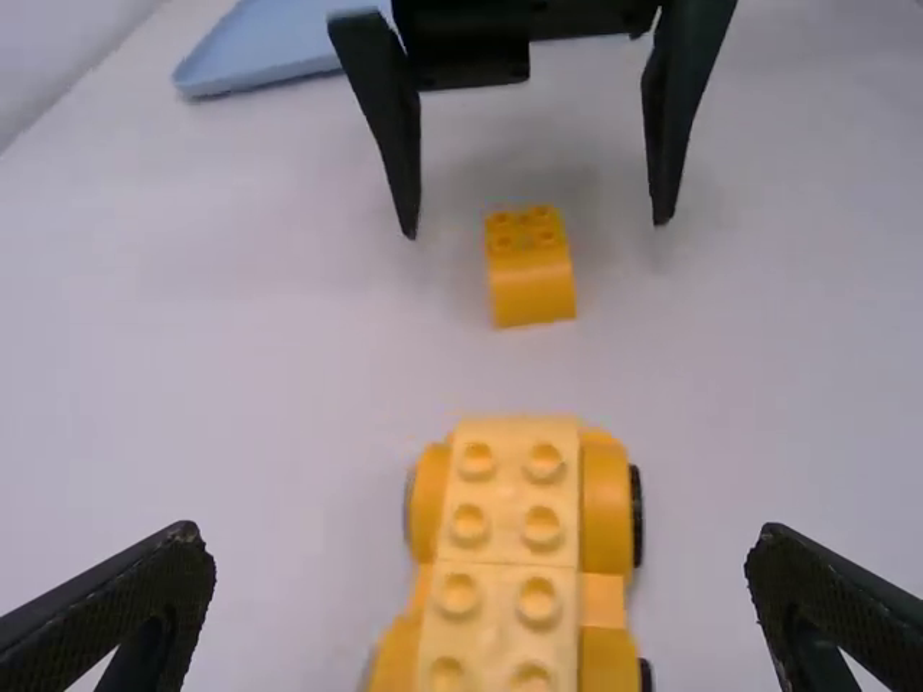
Q: How far forward is the yellow block at (530,273), measured from the fingertips along where the gripper points, in cm? No need to be exact.
A: 13 cm
Q: In order to align with the yellow block at (530,273), should the arm translate left or right?
A: Right
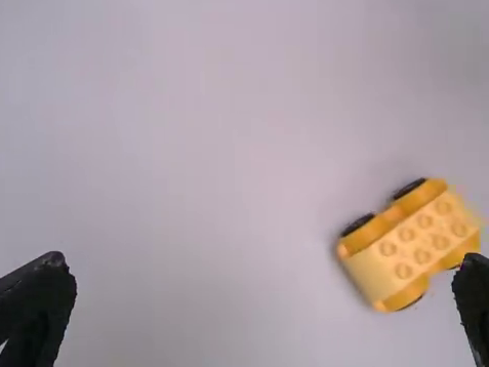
Q: How far forward is the yellow plastic toy car, measured from the fingertips along where the gripper points, in cm? No need to be exact.
A: 12 cm
Q: In order to align with the yellow plastic toy car, should the arm translate left or right?
A: Right
